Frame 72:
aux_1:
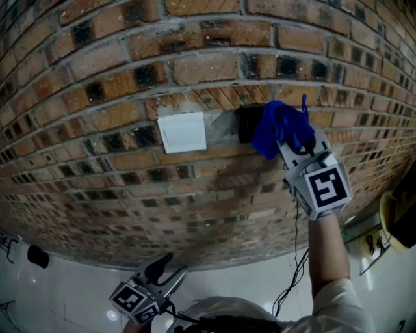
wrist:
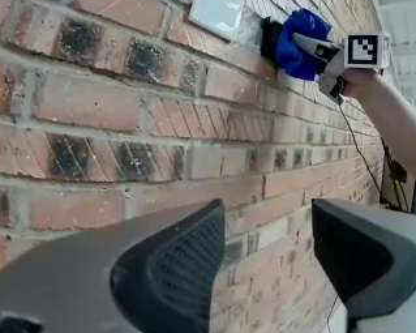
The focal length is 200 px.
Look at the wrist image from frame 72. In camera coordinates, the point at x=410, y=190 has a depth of 33 in.
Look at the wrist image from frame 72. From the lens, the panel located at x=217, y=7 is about 9 in away.
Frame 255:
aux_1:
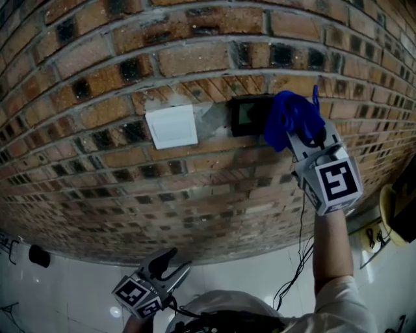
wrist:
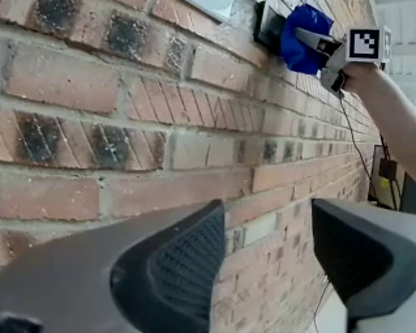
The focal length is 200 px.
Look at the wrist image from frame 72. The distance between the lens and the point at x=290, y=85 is 15 in.
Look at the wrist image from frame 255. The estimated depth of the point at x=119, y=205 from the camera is 10 in.
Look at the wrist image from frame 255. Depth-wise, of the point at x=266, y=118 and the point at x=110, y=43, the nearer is the point at x=110, y=43.
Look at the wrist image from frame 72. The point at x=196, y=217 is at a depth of 4 in.
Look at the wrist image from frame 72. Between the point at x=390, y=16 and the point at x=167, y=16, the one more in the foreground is the point at x=167, y=16.
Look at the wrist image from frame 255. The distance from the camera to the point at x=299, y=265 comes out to 27 in.
